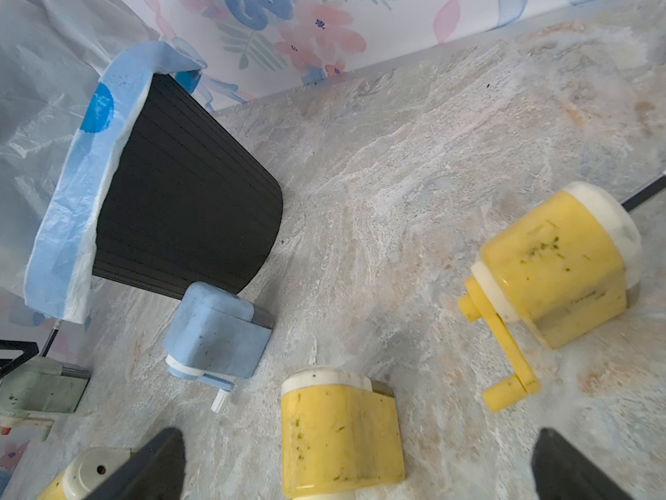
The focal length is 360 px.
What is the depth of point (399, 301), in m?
0.30
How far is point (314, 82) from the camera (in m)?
0.56
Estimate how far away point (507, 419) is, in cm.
22.3
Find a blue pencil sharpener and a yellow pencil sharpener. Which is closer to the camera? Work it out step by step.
Blue pencil sharpener: at (221, 330), depth ≈ 31.7 cm
Yellow pencil sharpener: at (342, 434), depth ≈ 20.1 cm
Compare the depths: 20.1 < 31.7
Closer to the camera: yellow pencil sharpener
